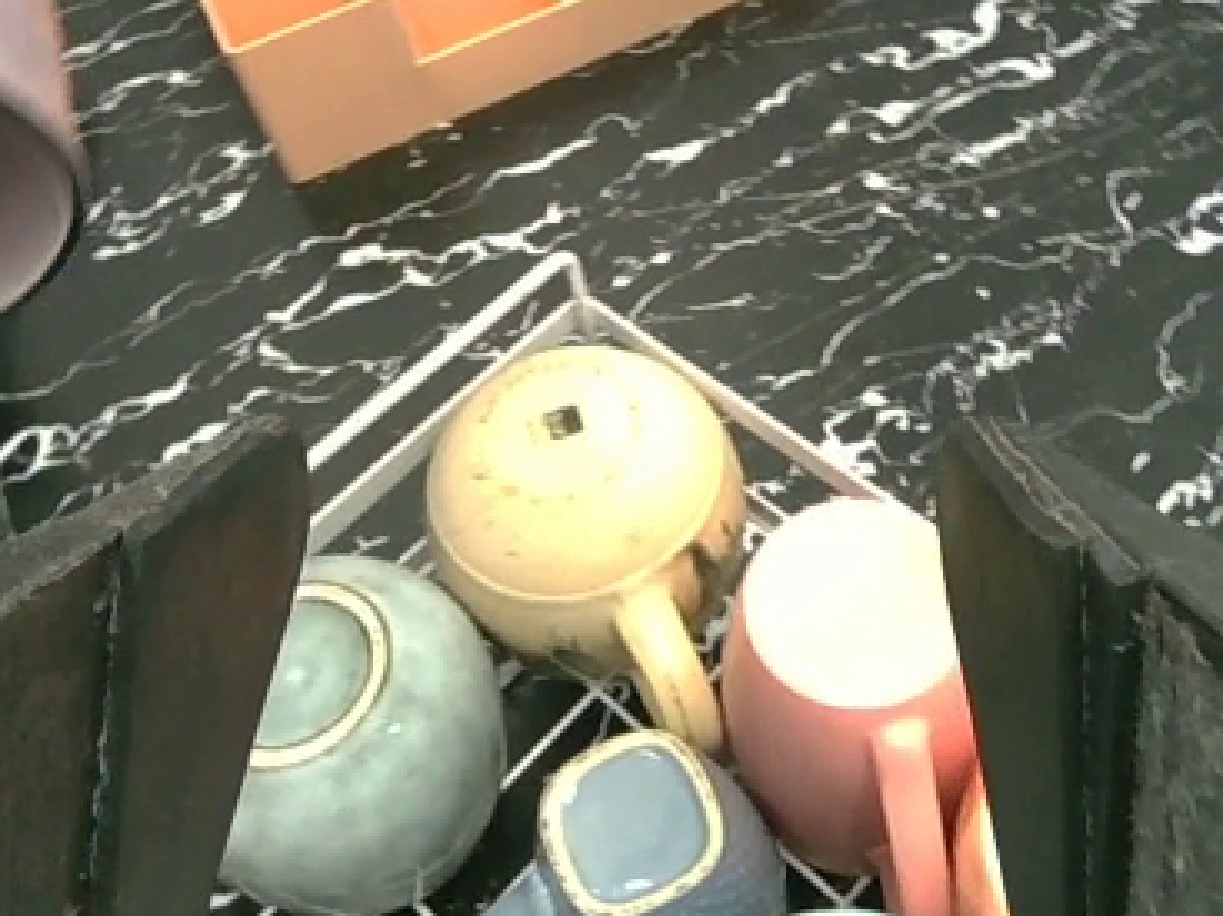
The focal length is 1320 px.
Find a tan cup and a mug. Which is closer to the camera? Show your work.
Tan cup: pixel (584, 481), depth: about 37.9 cm
Mug: pixel (661, 864), depth: about 31.0 cm
Compare the depths: 31.0 < 37.9
Closer: mug
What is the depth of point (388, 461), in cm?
53.4
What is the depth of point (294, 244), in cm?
64.1
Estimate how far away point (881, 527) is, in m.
0.34
